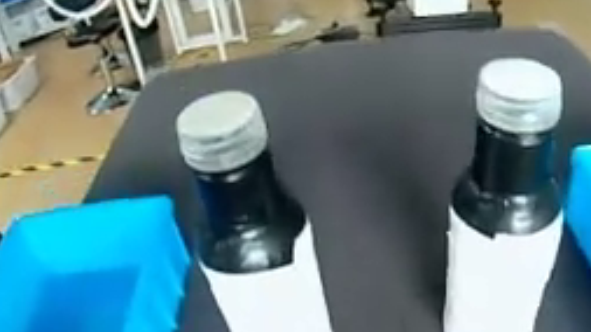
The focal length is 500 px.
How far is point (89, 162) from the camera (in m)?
1.939
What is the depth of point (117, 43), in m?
2.507
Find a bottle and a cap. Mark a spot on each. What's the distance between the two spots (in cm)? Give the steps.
Bottle: at (258, 256), depth: about 23.3 cm
Cap: at (220, 127), depth: about 20.0 cm
Offset across the image: about 5.7 cm
Depth offset = 23.3 - 20.0 = 3.3 cm
Total distance = sqrt(offset across the image^2 + depth offset^2) = sqrt(5.7^2 + 3.3^2) = 6.6 cm
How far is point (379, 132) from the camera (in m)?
0.543
